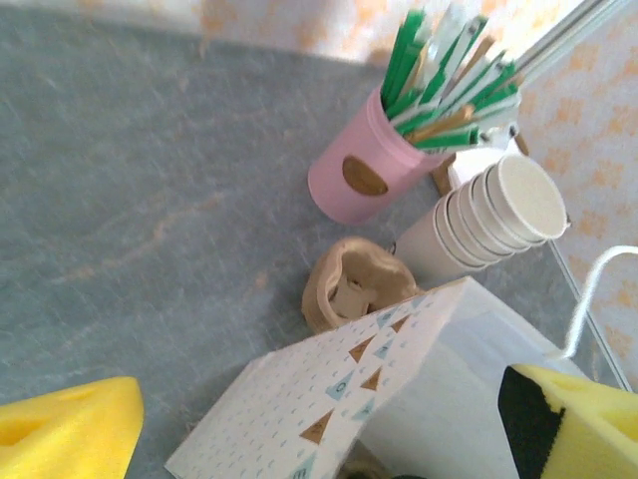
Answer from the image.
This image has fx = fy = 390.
Q: what length is the brown oval label at x=362, y=179
A: roughly 5.5 centimetres
Q: Tell me the distance from the viewpoint to the brown oval label at x=362, y=179.
A: roughly 42.4 centimetres
